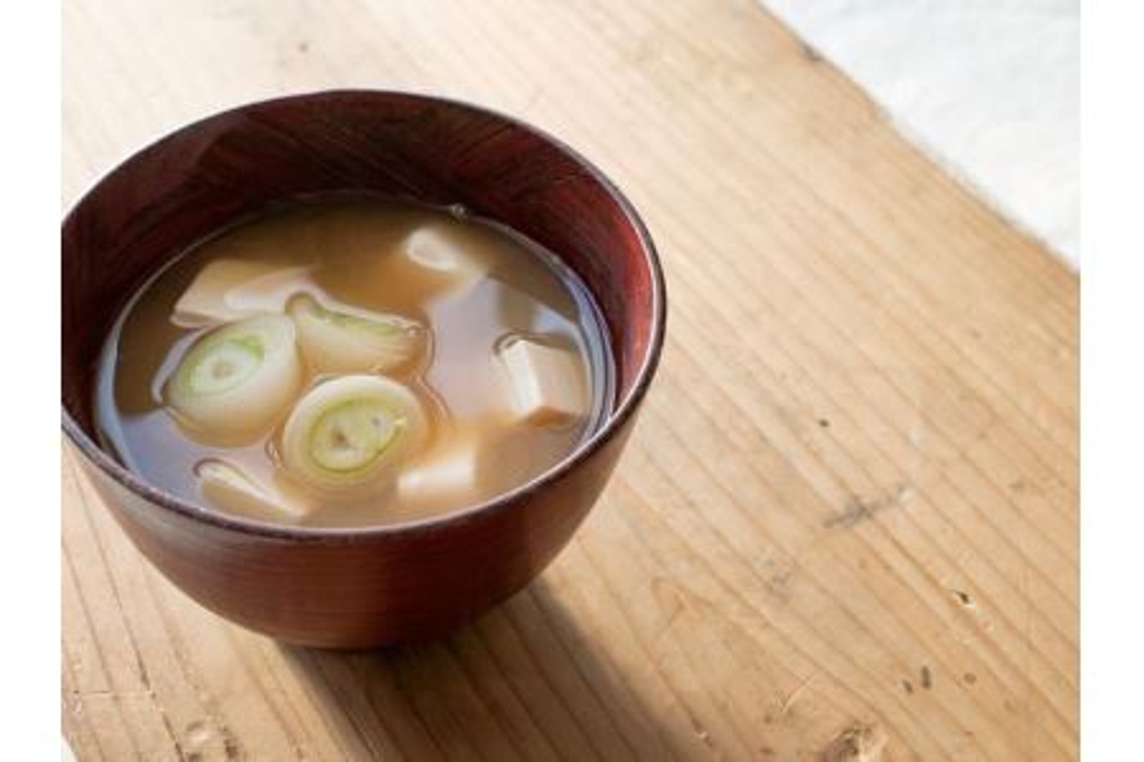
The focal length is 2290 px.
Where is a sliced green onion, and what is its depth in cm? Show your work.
Position in the image: (352, 435)
Edges: (283, 463), (420, 407)
Apparent span = sqrt((420 - 283)^2 + (463 - 407)^2) = 148 px
Physical span ≈ 2.9 cm
Depth = focal length * physical span / apparent span = 2290 * 2.9 / 148 = 44.9 cm
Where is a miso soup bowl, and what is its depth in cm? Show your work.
Position in the image: (400, 168)
Edges: (344, 646), (369, 92)
Apparent span = sqrt((369 - 344)^2 + (646 - 92)^2) = 555 px
Physical span ≈ 11.0 cm
Depth = focal length * physical span / apparent span = 2290 * 11.0 / 555 = 45.4 cm
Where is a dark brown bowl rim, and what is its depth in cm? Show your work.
Position in the image: (423, 521)
Edges: (92, 461), (662, 267)
Apparent span = sqrt((662 - 92)^2 + (461 - 267)^2) = 602 px
Physical span ≈ 10.6 cm
Depth = focal length * physical span / apparent span = 2290 * 10.6 / 602 = 40.3 cm
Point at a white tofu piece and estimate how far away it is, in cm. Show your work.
Position in the image: (237, 290)
Edges: (176, 308), (308, 270)
Apparent span = sqrt((308 - 176)^2 + (308 - 270)^2) = 137 px
Physical span ≈ 2.9 cm
Depth = focal length * physical span / apparent span = 2290 * 2.9 / 137 = 48.5 cm
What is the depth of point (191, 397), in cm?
45.9
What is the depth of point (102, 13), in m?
0.596
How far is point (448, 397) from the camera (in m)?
0.467
